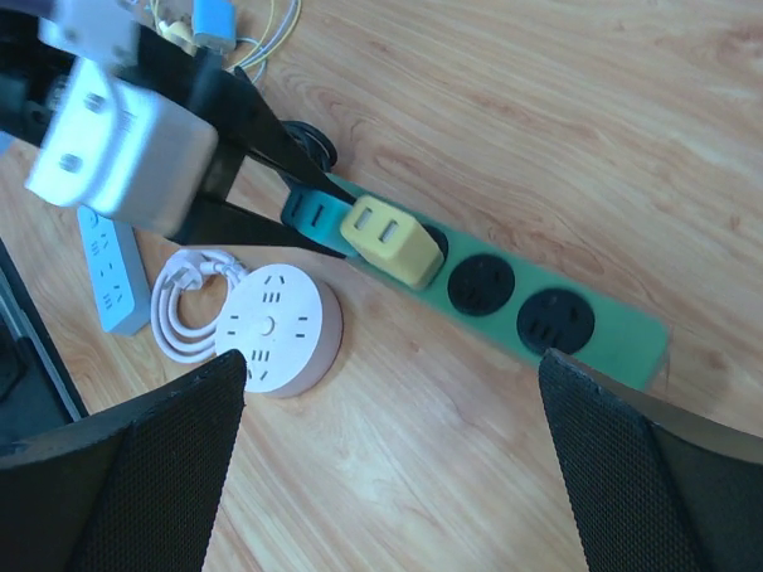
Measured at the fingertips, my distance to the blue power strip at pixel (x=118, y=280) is 409 mm.
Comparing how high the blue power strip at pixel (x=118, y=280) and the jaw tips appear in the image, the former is higher.
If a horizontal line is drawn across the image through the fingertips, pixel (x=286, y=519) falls below it.
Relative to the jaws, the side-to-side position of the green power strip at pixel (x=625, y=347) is 98 mm right.
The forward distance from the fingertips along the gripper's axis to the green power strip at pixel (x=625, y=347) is 38 mm.
